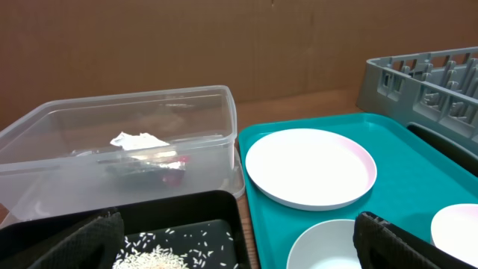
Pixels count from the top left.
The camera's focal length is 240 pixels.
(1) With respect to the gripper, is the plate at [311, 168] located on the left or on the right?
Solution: right
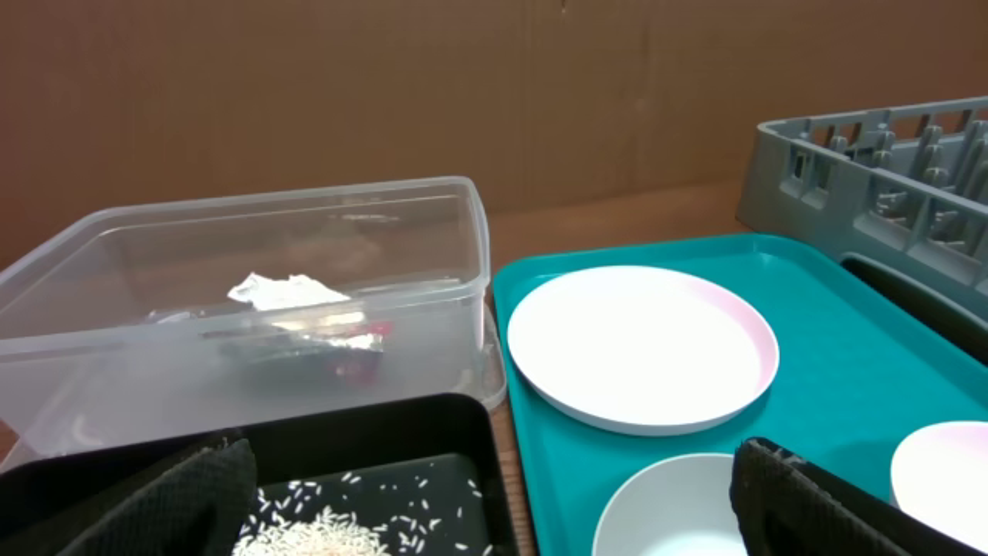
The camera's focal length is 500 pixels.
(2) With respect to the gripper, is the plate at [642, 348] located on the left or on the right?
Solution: right
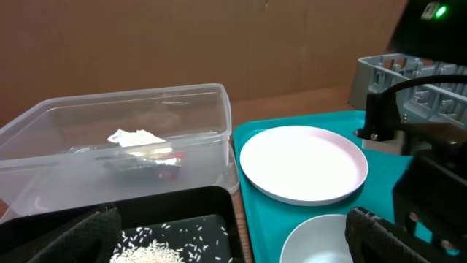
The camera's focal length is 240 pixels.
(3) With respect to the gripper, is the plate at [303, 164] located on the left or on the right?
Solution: right
